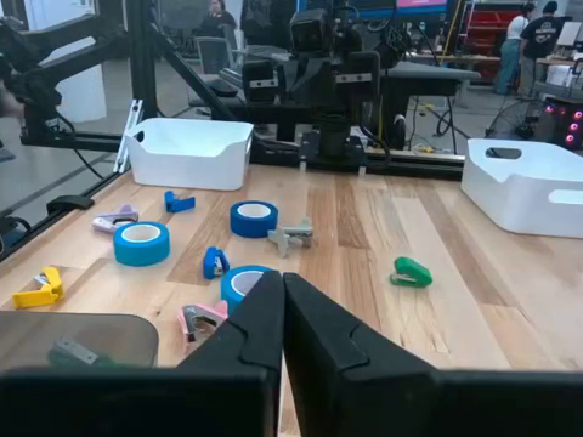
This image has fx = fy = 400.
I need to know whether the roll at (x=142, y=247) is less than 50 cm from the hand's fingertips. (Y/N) Y
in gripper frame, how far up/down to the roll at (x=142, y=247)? down by 12.0 cm
